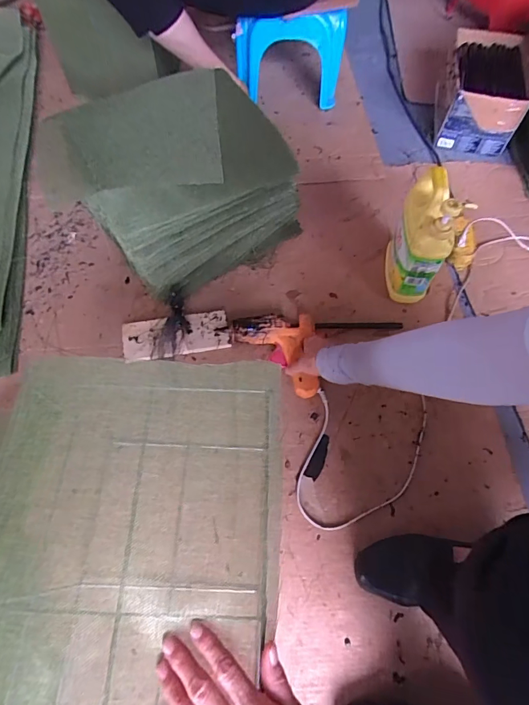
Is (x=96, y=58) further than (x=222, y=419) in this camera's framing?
Yes

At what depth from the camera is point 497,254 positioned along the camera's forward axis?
0.84m

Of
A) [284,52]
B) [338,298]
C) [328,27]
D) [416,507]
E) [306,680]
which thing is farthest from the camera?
[284,52]

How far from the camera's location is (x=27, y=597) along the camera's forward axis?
32.4cm

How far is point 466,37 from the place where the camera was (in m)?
1.02

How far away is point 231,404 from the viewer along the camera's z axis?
1.346 ft

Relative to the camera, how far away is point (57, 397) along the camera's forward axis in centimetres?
40.1

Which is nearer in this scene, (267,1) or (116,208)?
(116,208)

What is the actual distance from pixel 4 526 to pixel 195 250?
533mm

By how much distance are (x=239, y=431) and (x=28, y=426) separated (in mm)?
211

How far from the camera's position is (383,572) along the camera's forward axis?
0.55 m

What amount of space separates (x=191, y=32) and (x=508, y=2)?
1.04 m

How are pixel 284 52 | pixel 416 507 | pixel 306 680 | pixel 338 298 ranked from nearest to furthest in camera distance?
pixel 306 680, pixel 416 507, pixel 338 298, pixel 284 52

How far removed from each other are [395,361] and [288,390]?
0.25m

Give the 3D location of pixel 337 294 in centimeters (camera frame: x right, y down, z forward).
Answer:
(15.0, -12.0, 80.3)

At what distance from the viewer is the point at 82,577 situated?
1.082 feet

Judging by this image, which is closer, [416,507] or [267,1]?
[416,507]

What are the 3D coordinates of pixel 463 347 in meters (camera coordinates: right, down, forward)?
(0.200, -0.005, 0.390)

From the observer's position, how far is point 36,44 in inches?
44.07

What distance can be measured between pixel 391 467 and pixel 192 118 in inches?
27.42

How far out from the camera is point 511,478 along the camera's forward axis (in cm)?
64.0

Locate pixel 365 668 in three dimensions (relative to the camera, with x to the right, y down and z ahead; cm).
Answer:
(13.6, 42.6, 52.5)

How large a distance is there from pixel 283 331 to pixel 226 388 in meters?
0.32
